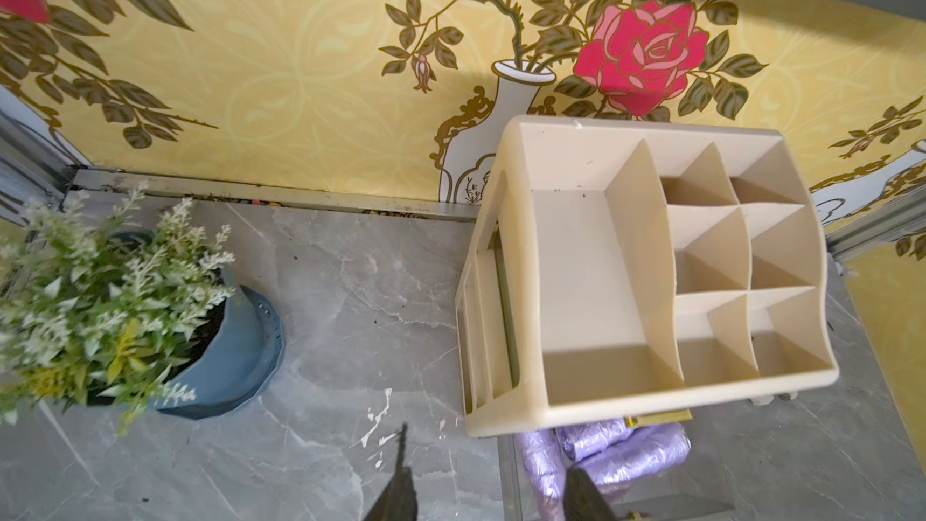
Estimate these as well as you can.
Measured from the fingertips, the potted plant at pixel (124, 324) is 0.257 m away.
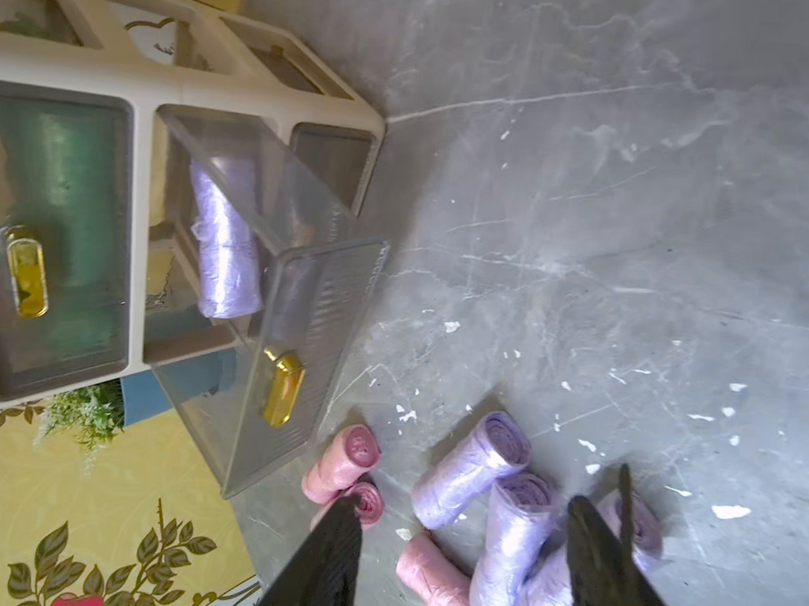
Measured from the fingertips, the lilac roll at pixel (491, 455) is 0.180 m away.
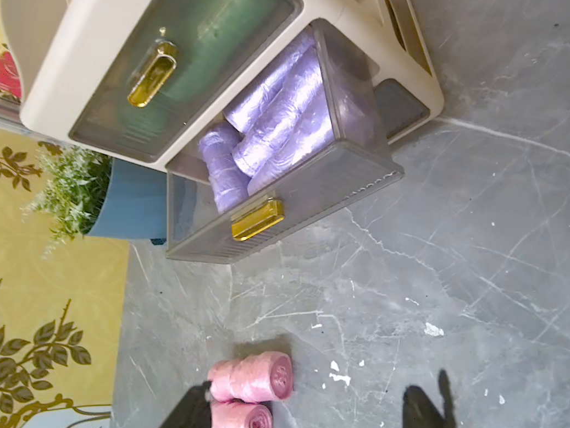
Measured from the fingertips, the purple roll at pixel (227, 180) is 0.208 m away.
